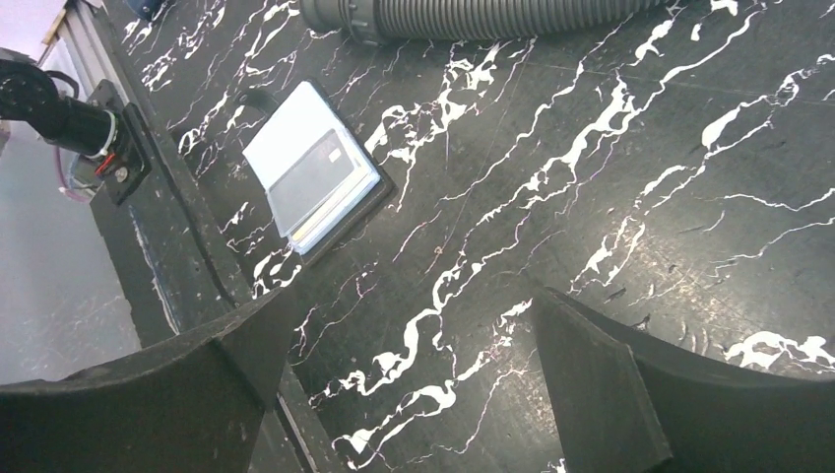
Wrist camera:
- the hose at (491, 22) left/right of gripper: right
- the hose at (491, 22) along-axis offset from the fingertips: 22.6 cm
